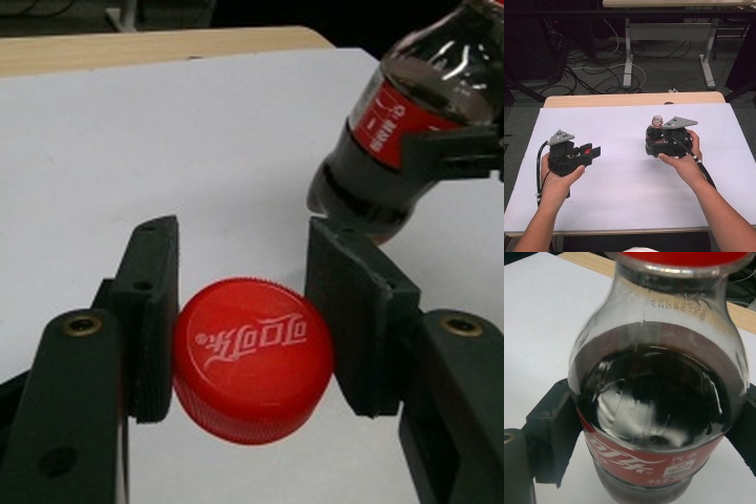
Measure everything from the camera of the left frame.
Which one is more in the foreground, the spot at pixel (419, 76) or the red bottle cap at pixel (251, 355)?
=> red bottle cap at pixel (251, 355)
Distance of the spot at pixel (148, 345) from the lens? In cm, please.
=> 7.7
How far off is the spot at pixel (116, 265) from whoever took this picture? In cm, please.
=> 28.0
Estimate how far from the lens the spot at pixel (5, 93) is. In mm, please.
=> 344
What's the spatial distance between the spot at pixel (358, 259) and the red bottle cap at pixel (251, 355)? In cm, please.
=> 2.7
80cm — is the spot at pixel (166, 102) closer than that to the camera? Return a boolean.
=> true
